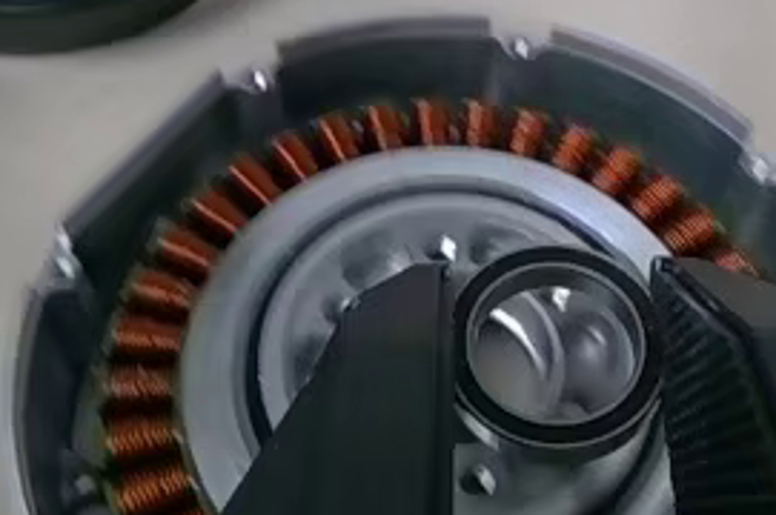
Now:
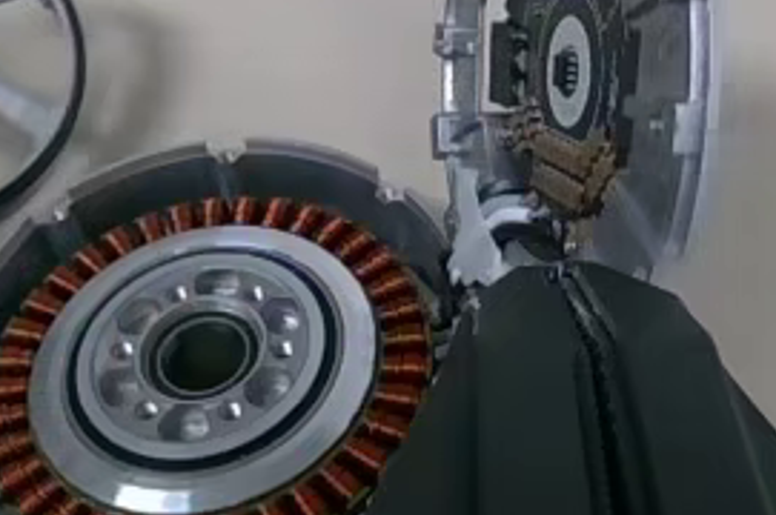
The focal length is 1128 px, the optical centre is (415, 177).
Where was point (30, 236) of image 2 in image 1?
[215, 102]
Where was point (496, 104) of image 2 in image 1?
out of view
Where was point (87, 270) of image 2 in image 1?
[287, 172]
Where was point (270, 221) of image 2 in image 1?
[565, 161]
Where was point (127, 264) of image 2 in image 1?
[352, 180]
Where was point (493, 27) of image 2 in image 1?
out of view
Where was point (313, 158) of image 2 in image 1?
[653, 84]
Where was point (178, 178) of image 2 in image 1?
[437, 61]
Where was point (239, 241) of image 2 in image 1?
[523, 186]
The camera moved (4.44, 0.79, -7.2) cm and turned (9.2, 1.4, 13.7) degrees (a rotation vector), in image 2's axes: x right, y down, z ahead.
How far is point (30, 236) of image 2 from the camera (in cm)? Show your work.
Match in image 1: (215, 102)
Lens distortion: small
With the camera's turn undone = (215, 102) rotated by (-9.2, -1.4, -13.7) degrees = (195, 335)
Parallax in x = 195 - 30 = 165 px
Pixels from centre = 195 - 415 = -220 px
Depth = (focal length * move right - pixels from centre * move ahead) / parallax = (1128 * 4.44 - (-220) * (-7.2)) / 165 = (5008.32 - 1584) / 165 = 3424.32 / 165 = 20.8 cm
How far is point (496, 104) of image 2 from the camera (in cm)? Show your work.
Match in image 1: out of view, so can't triangulate
Depth ≈ 18.2 cm
